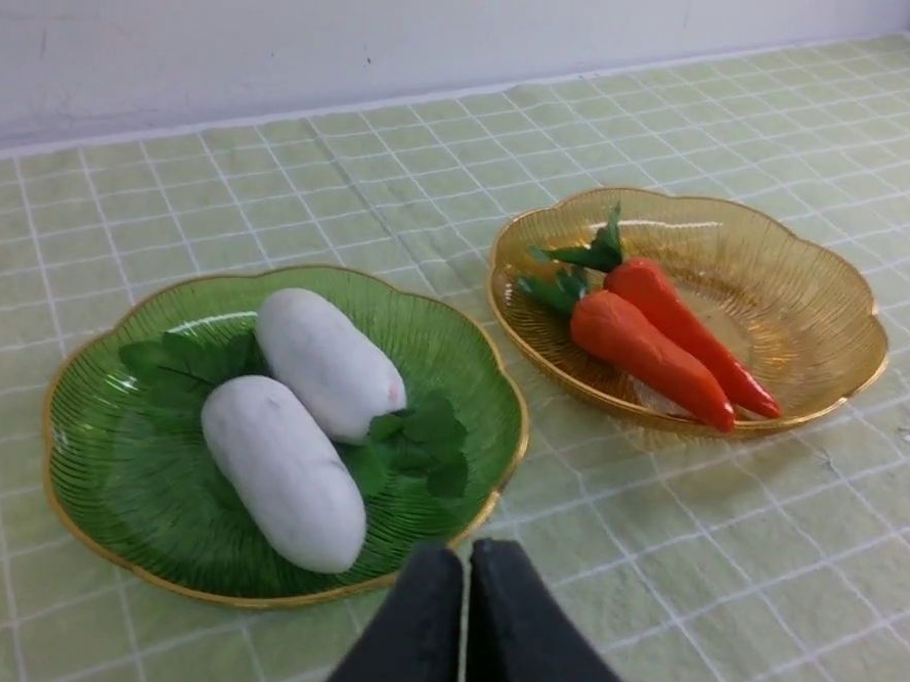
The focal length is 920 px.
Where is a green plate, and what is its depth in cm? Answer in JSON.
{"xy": [137, 489], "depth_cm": 48.5}
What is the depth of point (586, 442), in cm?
53.3
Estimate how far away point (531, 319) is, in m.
0.599
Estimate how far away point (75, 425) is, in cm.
48.5
